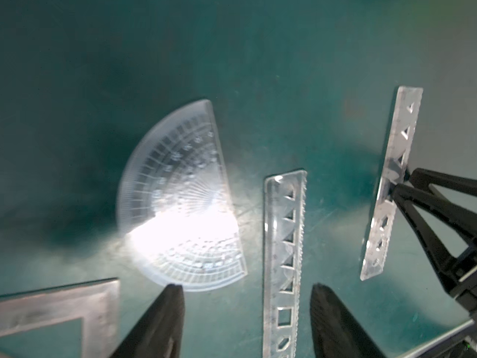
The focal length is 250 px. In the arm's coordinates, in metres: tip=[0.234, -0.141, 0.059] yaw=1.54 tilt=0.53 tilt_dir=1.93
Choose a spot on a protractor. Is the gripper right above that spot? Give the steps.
Protractor: at (181, 199)
Going straight down, the gripper lands at: (205, 235)
Error right in the picture ≈ -0.012 m
Error up in the picture ≈ 0.023 m
Picture right, in the arm's axes = (cos(yaw), sin(yaw)) = (cos(1.54), sin(1.54)) = (0.031, 1.000)
Picture up, in the arm's axes = (-sin(yaw), cos(yaw)) = (-1.000, 0.031)
Move = error right × picture right + error up × picture up = -0.012 × (0.031, 1.000) + 0.023 × (-1.000, 0.031) = (-0.023, -0.011) m
Goal = tip + move = (0.234, -0.141) + (-0.023, -0.011) = (0.211, -0.152) m
Distance to move = √((-0.023)² + (-0.011)²) = 0.025 m
Lined up (within 0.02 m)? 0.025 ≥ 0.02, so no
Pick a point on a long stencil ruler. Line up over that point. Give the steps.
Long stencil ruler: at (284, 251)
Going straight down, the gripper lands at: (205, 235)
Error right in the picture ≈ 0.054 m
Error up in the picture ≈ -0.027 m
Picture right, in the arm's axes = (cos(yaw), sin(yaw)) = (cos(1.54), sin(1.54)) = (0.031, 1.000)
Picture up, in the arm's axes = (-sin(yaw), cos(yaw)) = (-1.000, 0.031)
Move = error right × picture right + error up × picture up = 0.054 × (0.031, 1.000) + (-0.027) × (-1.000, 0.031) = (0.029, 0.053) m
Goal = tip + move = (0.234, -0.141) + (0.029, 0.053) = (0.263, -0.088) m
Distance to move = √(0.029² + 0.053²) = 0.060 m
Lined up before moving (within 0.02 m)? 0.060 ≥ 0.02, so no
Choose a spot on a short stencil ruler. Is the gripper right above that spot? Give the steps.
Short stencil ruler: at (400, 138)
Going straight down, the gripper lands at: (205, 235)
Error right in the picture ≈ 0.164 m
Error up in the picture ≈ 0.036 m
Picture right, in the arm's axes = (cos(yaw), sin(yaw)) = (cos(1.54), sin(1.54)) = (0.031, 1.000)
Picture up, in the arm's axes = (-sin(yaw), cos(yaw)) = (-1.000, 0.031)
Move = error right × picture right + error up × picture up = 0.164 × (0.031, 1.000) + 0.036 × (-1.000, 0.031) = (-0.031, 0.165) m
Goal = tip + move = (0.234, -0.141) + (-0.031, 0.165) = (0.203, 0.024) m
Distance to move = √((-0.031)² + 0.165²) = 0.168 m
Lined up (within 0.02 m)? 0.168 ≥ 0.02, so no
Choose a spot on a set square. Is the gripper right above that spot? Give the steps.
Set square: at (12, 314)
Going straight down, the gripper lands at: (205, 235)
Error right in the picture ≈ -0.085 m
Error up in the picture ≈ -0.012 m
Picture right, in the arm's axes = (cos(yaw), sin(yaw)) = (cos(1.54), sin(1.54)) = (0.031, 1.000)
Picture up, in the arm's axes = (-sin(yaw), cos(yaw)) = (-1.000, 0.031)
Move = error right × picture right + error up × picture up = -0.085 × (0.031, 1.000) + (-0.012) × (-1.000, 0.031) = (0.009, -0.085) m
Goal = tip + move = (0.234, -0.141) + (0.009, -0.085) = (0.243, -0.226) m
Distance to move = √(0.009² + (-0.085)²) = 0.085 m
Lined up (within 0.02 m)? 0.085 ≥ 0.02, so no
